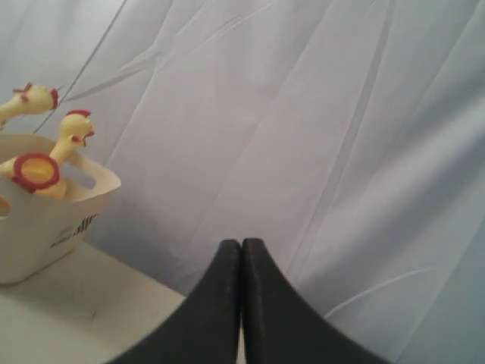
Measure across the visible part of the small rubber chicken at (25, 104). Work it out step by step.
Real size ≈ 4.5 cm
Endpoints: (19, 89), (29, 113)
Size in pixels = √((29 − 19)² + (113 − 89)²) = 26 px
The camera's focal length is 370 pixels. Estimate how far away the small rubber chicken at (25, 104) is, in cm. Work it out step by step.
Distance = focal length × real size ÷ size in pixels = 370 × 4.5 ÷ 26 = 64.0 cm
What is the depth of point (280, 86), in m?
0.780
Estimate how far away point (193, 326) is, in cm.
7.0
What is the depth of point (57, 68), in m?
0.790
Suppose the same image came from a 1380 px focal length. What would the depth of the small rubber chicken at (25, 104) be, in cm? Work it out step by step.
Distance = focal length × real size ÷ size in pixels = 1380 × 4.5 ÷ 26 = 238.8 cm
